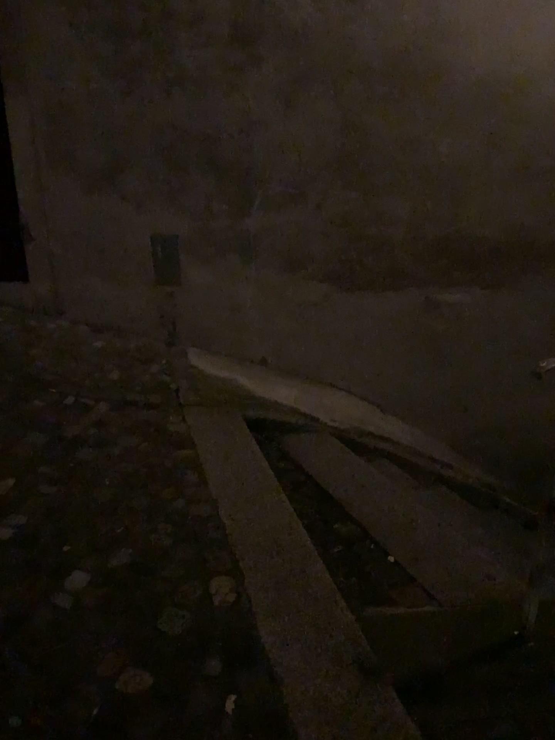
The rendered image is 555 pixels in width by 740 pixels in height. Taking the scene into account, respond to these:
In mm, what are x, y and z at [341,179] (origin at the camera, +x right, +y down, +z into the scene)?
(349, -983, 3309)

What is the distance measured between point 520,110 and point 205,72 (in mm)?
1616

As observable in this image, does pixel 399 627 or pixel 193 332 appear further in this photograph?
pixel 193 332

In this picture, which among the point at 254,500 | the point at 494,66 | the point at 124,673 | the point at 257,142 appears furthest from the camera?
the point at 257,142

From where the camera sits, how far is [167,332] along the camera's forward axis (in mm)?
3766

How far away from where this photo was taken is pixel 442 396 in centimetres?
367

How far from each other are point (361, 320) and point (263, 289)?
0.60 m

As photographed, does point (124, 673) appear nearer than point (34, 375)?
Yes

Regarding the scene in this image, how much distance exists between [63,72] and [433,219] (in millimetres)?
2147

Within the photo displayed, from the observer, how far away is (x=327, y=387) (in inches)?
148

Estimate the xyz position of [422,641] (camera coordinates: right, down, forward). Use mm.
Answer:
(429, 825, 1811)

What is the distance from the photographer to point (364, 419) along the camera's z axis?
3.59 meters

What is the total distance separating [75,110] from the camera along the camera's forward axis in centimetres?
337

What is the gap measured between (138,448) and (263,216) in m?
1.53

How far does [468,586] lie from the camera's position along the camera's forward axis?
81.8 inches

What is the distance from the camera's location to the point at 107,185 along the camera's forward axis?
350cm

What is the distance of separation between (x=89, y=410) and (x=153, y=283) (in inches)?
42.0

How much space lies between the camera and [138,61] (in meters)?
3.24

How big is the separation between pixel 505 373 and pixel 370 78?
180 centimetres

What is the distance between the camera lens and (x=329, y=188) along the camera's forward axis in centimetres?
334

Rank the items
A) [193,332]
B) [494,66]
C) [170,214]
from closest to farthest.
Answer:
[494,66] < [170,214] < [193,332]

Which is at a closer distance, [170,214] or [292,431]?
[292,431]

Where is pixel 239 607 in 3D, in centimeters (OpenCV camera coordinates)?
(-10, 71, 177)
